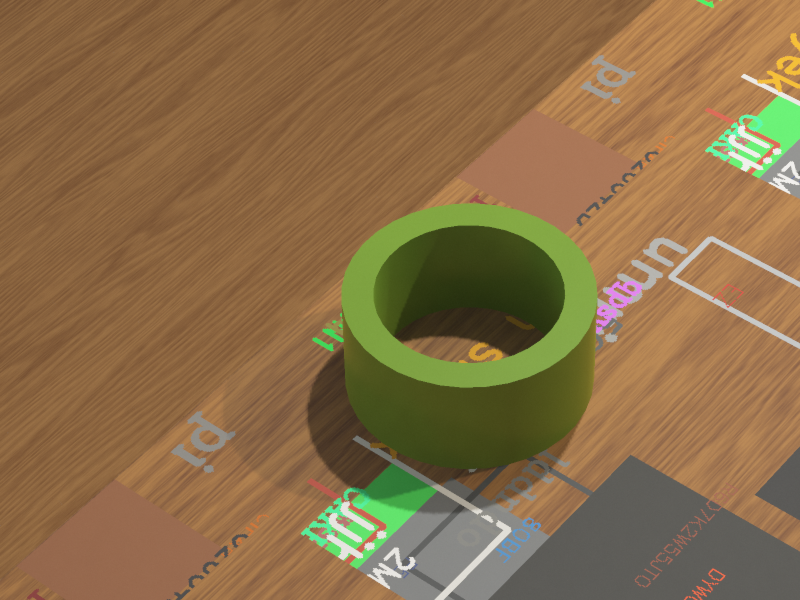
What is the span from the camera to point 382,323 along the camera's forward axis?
1.175m

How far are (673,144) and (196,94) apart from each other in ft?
4.488

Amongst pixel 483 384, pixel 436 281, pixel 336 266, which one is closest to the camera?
pixel 483 384

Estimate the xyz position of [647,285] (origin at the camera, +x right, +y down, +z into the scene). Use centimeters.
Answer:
(10.4, -0.6, 120.9)

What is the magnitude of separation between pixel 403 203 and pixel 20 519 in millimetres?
460

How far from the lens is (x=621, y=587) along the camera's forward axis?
3.604 feet

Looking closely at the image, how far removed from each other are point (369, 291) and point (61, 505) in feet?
3.815

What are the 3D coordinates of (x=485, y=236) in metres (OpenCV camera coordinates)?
(0.035, -0.026, 1.172)

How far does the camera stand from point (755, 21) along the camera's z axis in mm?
1325

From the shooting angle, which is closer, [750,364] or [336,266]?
[750,364]

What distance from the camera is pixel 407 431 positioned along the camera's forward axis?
1135 mm

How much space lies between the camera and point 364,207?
2.492 meters

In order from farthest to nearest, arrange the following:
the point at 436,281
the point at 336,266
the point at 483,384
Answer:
the point at 336,266, the point at 436,281, the point at 483,384

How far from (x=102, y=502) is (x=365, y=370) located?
0.379 feet

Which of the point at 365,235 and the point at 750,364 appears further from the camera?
the point at 365,235

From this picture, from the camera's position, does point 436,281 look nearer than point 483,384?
No

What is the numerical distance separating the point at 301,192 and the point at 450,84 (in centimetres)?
19.0

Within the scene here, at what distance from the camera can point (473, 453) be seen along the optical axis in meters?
1.135

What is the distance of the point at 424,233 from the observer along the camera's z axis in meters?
1.165

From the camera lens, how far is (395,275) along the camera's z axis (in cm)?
116.9

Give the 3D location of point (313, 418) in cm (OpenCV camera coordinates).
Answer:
(-3.5, 4.8, 116.1)

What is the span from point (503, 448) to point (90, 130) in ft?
4.862

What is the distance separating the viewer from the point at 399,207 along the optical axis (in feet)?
8.174
